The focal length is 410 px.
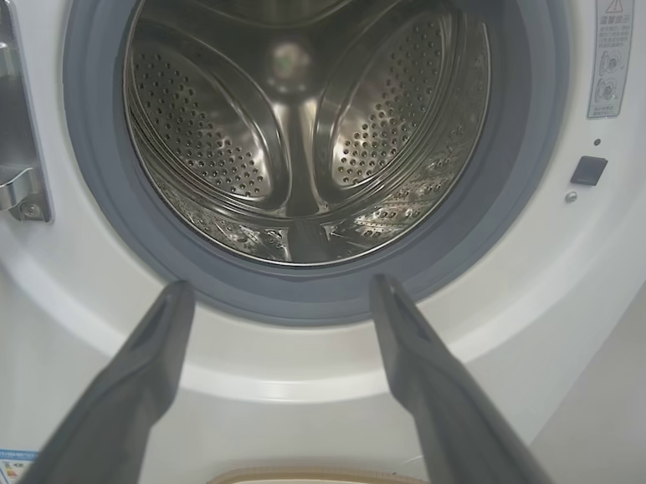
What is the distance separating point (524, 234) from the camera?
0.355m

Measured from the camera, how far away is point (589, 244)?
35.6 cm

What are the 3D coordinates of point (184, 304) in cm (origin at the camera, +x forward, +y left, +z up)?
(9.4, 3.2, -1.5)

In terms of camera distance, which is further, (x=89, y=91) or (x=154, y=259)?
(x=154, y=259)

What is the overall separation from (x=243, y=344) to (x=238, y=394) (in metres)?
0.051

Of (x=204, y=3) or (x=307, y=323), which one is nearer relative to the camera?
(x=307, y=323)

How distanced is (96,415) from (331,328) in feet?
1.055

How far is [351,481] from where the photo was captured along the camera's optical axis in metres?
0.429

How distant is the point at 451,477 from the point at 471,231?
0.304 meters

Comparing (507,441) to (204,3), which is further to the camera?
(204,3)

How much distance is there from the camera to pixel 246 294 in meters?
0.349

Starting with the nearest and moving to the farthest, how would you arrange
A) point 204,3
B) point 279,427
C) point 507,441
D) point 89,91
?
point 507,441, point 89,91, point 279,427, point 204,3

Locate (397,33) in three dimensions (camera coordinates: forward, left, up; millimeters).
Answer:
(579, -104, 289)

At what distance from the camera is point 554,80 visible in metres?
0.286

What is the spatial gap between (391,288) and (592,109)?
290mm

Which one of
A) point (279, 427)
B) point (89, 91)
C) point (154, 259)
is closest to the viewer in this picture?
point (89, 91)

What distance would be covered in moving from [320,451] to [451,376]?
416 mm

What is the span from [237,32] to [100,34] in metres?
0.368

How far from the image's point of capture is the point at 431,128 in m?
0.659

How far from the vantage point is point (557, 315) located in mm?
380

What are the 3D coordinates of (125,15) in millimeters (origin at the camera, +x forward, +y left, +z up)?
(228, 114, 131)

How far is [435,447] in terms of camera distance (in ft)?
0.227

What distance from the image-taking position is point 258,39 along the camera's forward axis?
22.24 inches
